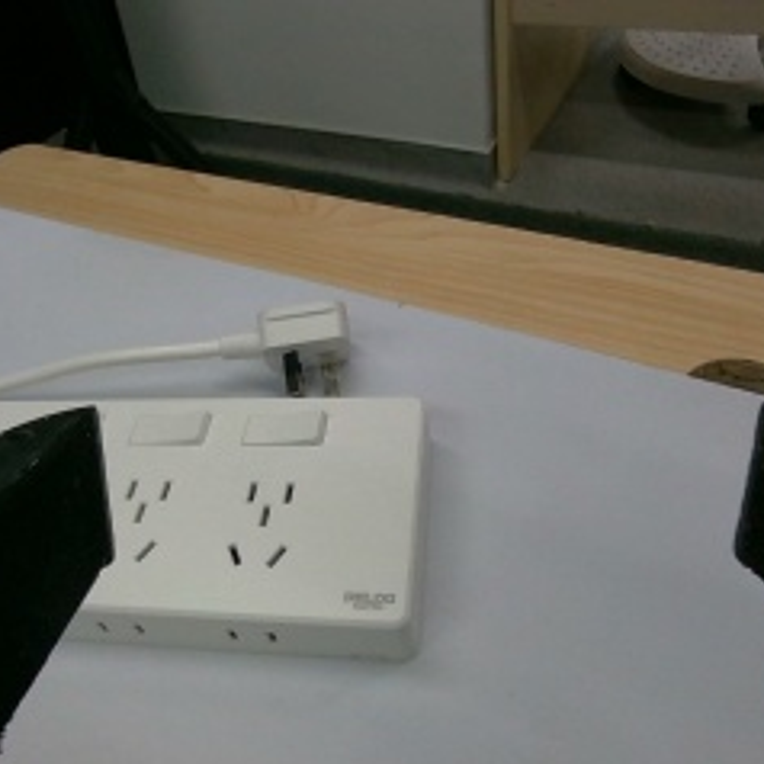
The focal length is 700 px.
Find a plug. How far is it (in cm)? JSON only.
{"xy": [303, 329], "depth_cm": 27.3}
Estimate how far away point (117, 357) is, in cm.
29.0
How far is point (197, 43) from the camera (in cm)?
160.3
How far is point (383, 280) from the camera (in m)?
0.37
